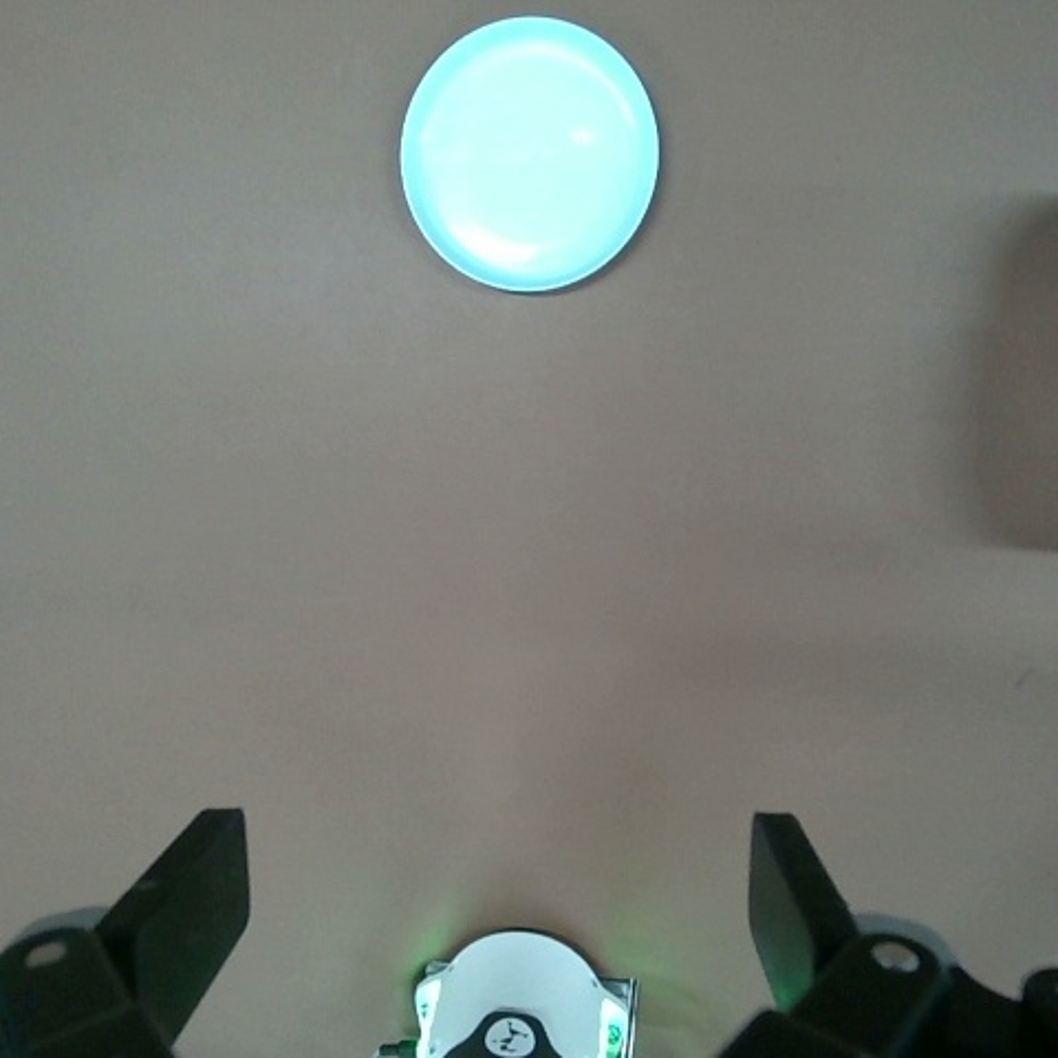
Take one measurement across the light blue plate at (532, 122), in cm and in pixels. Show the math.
Physical size ~ 18.4 cm
Edge pixels: (402, 155), (657, 155)
Size in pixels = 657 - 402 = 255 px
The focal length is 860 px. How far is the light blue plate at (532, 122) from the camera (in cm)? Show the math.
Depth = focal length * physical size / size in pixels = 860 * 18.4 / 255 = 62.1 cm
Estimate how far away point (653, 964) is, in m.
0.74
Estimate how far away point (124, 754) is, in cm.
74.1
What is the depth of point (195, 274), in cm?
65.7
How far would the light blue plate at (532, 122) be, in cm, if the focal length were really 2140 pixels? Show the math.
Depth = focal length * physical size / size in pixels = 2140 * 18.4 / 255 = 154.4 cm
